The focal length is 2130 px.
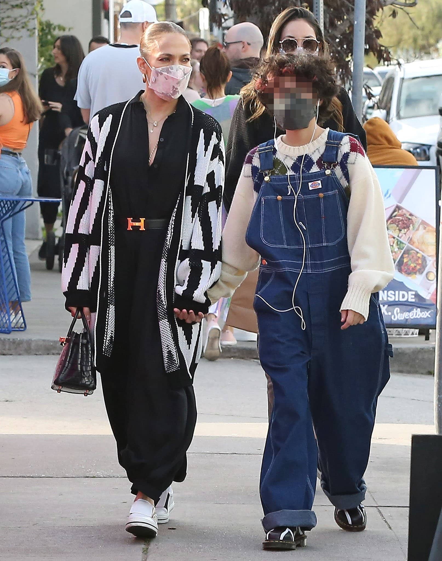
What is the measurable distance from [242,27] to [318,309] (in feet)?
22.2

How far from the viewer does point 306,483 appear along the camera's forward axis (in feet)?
25.0

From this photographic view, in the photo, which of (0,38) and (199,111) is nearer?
(199,111)

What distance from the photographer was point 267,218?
306 inches

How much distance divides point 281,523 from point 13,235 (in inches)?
341

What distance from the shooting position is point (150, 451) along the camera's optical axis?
25.9ft

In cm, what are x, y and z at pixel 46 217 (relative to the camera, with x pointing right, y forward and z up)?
(-173, 2122, 62)

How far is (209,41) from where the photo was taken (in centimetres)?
4950

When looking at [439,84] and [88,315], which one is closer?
[88,315]

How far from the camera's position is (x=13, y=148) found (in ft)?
51.5

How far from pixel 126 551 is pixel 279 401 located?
76 centimetres

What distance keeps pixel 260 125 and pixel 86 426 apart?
271 centimetres

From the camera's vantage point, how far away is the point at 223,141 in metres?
8.62

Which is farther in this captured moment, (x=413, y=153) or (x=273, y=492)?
(x=413, y=153)

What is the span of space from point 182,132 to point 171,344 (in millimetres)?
807

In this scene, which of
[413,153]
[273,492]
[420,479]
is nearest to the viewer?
[420,479]

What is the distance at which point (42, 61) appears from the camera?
92.5ft

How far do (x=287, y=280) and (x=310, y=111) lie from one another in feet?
2.07

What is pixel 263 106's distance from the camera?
8930 millimetres

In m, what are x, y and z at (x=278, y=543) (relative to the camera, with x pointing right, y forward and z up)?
(0.20, 7.52, -0.93)

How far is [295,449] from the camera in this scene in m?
7.55

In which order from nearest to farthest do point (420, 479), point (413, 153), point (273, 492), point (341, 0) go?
point (420, 479) < point (273, 492) < point (341, 0) < point (413, 153)

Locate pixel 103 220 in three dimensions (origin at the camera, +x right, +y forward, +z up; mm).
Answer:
(-435, 7922, 223)
